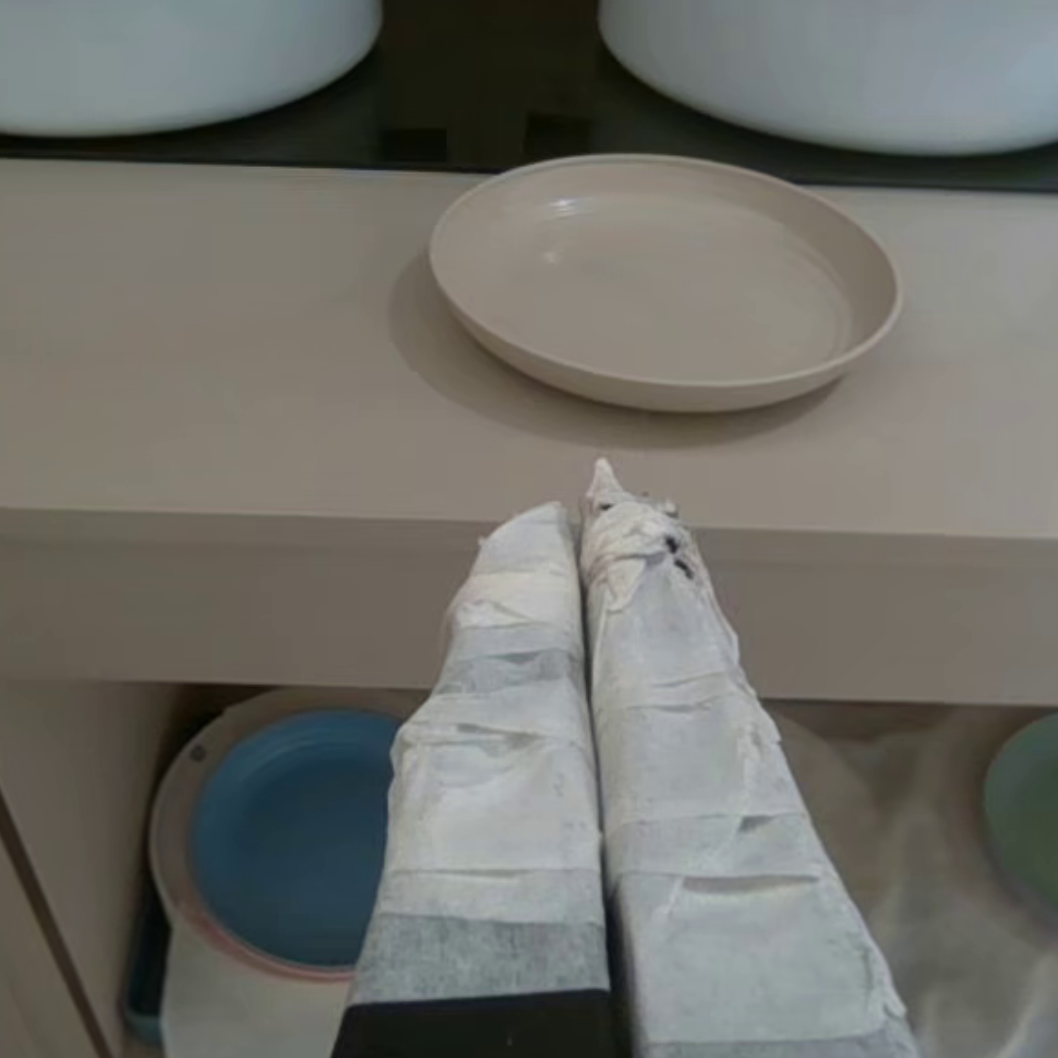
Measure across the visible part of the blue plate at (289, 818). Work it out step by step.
True span ~ 16.8 cm
Opposite edges: (274, 957), (301, 715)
Span in pixels = sqrt((301 - 274)**2 + (957 - 715)**2) = 244 px
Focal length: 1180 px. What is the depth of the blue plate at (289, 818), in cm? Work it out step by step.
Depth = focal length * true span / span in pixels = 1180 * 16.8 / 244 = 81.2 cm
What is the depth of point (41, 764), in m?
0.58
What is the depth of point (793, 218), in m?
0.55
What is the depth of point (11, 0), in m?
0.55
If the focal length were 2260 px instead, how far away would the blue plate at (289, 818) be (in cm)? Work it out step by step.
Depth = focal length * true span / span in pixels = 2260 * 16.8 / 244 = 155.6 cm
